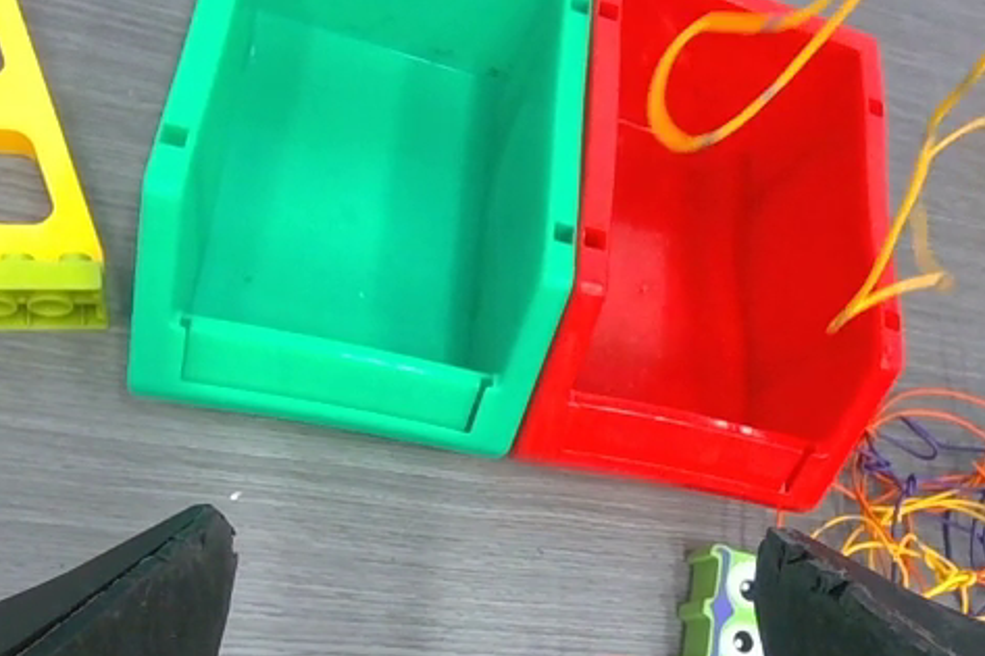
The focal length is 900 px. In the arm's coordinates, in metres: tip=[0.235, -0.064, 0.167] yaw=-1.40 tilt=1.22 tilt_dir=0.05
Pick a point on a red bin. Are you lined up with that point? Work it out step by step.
Red bin: pixel (702, 375)
Spot straight below the gripper: (341, 643)
Offset right in the picture ≈ 0.140 m
Offset up in the picture ≈ 0.111 m
Picture right, in the arm's axes = (cos(yaw), sin(yaw)) = (cos(-1.40), sin(-1.40)) = (0.170, -0.985)
Picture up, in the arm's axes = (-sin(yaw), cos(yaw)) = (0.985, 0.170)
Move = offset right * picture right + offset up * picture up = 0.140 * (0.170, -0.985) + 0.111 * (0.985, 0.170) = (0.133, -0.119) m
Goal = tip + move = (0.235, -0.064) + (0.133, -0.119) = (0.368, -0.183) m
Length of the move = sqrt(0.133^2 + (-0.119)^2) = 0.178 m
Lined up (within 0.02 m)? 0.178 >= 0.02, so no
